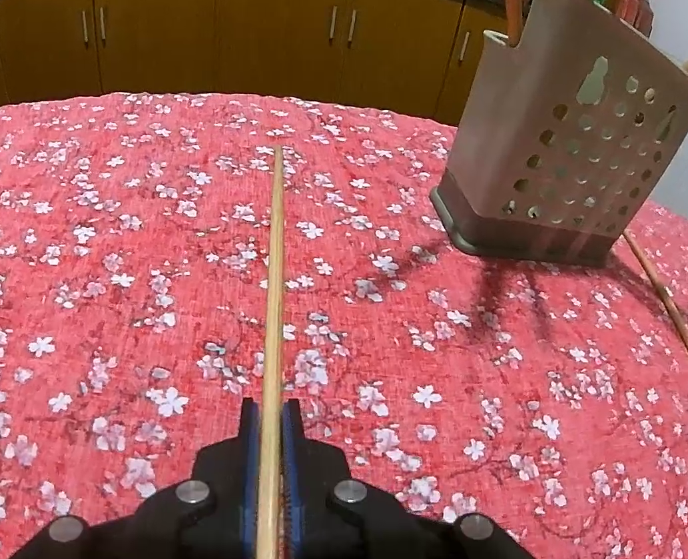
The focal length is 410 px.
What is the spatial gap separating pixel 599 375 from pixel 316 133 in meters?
0.226

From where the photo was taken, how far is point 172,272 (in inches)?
6.27

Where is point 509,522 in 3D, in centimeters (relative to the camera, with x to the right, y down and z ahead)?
(6.2, 8.1, 11.5)

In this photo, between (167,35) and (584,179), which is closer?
(584,179)

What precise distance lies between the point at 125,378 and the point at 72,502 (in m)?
0.047

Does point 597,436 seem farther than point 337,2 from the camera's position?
No

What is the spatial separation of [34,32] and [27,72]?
15.2 centimetres

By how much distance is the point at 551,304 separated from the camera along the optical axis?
0.655 ft

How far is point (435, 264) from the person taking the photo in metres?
0.198

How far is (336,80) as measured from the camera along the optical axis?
1227 millimetres

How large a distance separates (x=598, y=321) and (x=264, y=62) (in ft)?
4.042

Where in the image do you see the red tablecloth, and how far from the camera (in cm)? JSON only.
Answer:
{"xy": [4, 312], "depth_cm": 12.4}

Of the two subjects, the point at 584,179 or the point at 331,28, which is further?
the point at 331,28

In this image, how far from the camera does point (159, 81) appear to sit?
1108 millimetres

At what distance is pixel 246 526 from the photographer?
0.198 feet

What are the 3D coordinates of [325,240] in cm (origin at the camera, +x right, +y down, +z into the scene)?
(-0.9, -1.9, 19.3)

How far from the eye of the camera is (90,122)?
0.240 meters

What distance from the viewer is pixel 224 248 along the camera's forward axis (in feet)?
0.575
